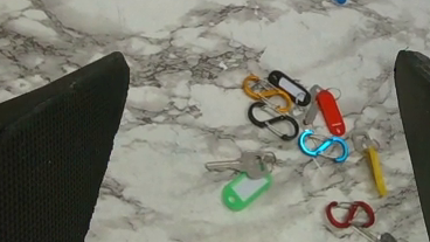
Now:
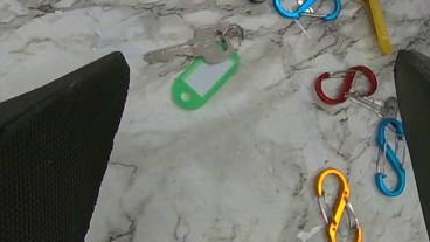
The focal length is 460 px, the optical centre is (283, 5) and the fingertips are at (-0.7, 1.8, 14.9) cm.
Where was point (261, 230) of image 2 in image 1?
out of view
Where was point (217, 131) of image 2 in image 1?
[251, 232]
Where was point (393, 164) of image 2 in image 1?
out of view
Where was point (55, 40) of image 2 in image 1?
[149, 142]
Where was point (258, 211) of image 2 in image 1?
out of view
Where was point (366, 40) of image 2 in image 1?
[366, 183]
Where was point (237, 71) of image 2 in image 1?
[269, 188]
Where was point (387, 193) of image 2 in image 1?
out of view
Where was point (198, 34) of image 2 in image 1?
[244, 155]
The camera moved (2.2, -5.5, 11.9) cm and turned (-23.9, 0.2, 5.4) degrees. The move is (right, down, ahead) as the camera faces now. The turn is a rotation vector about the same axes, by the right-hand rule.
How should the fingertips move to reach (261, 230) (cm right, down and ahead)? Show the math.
Same point in image 1: out of view, so can't triangulate
Estimated depth ≈ 26.0 cm
Right of the camera ≈ -1.3 cm
Down from the camera ≈ 12.9 cm
Offset = (right, down, depth) - fingertips = (-1.3, 12.9, 26.0) - (-0.7, 1.8, 14.9) = (-0.6, 11.1, 11.1) cm
Would closing now pinch that exact spot? no
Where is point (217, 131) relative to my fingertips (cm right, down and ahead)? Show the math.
Same point in image 1: (251, 232)
Lens distortion: small
Corrected for the turn = (251, 232) rotated by (23.9, -0.2, -5.4) degrees = (264, 26)
Parallax in y = 26 - 131 = -105 px
Pixels from centre = 26 - 5 = 21 px
Depth = (focal length * move down - pixels from centre * move ahead) / parallax = (460 * (-5.5) - 21 * 11.9) / (-105) = (-2530 - 249.9) / (-105) = -2779.9 / (-105) = 26.5 cm
Right of the camera = (x - centre x) * depth / focal length = (217 - 283) * 26.5 / 460 = -3.8 cm
Down from the camera = (y - centre y) * depth / focal length = (131 - 5) * 26.5 / 460 = 7.3 cm
Offset = (right, down, depth) - fingertips = (-3.8, 7.3, 26.5) - (-0.7, 1.8, 14.9) = (-3.1, 5.5, 11.6) cm
Would closing now pinch that exact spot? no
